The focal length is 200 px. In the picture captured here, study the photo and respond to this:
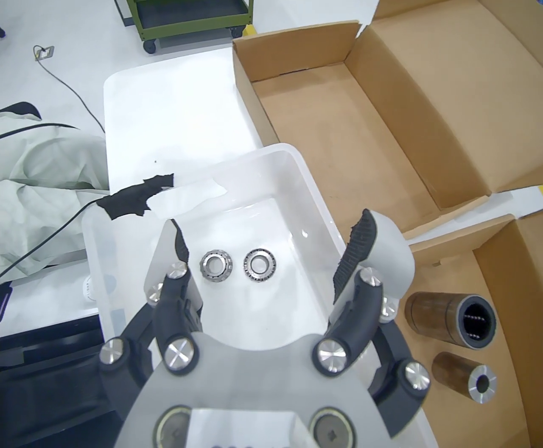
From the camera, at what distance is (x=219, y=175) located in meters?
0.185

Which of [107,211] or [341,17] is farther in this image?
[341,17]

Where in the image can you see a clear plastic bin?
(312, 187)

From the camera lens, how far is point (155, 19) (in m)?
1.035

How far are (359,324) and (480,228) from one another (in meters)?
0.239

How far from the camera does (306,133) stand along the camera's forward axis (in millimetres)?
299

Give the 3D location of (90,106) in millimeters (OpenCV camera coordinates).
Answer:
(-901, -564, 1000)

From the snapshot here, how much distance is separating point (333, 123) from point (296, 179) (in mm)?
171

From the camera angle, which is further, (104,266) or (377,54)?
(377,54)

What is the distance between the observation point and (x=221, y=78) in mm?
330

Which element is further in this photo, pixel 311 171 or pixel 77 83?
pixel 77 83

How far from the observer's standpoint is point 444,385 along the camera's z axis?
0.200 meters

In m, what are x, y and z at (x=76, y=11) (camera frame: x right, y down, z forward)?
(-1.335, -1.457, 1.247)

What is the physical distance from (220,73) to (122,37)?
1440 millimetres

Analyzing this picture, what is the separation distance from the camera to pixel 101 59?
3.621 feet

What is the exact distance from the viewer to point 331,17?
1.295 meters

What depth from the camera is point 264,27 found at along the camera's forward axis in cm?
121.3

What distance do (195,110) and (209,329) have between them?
1.005ft
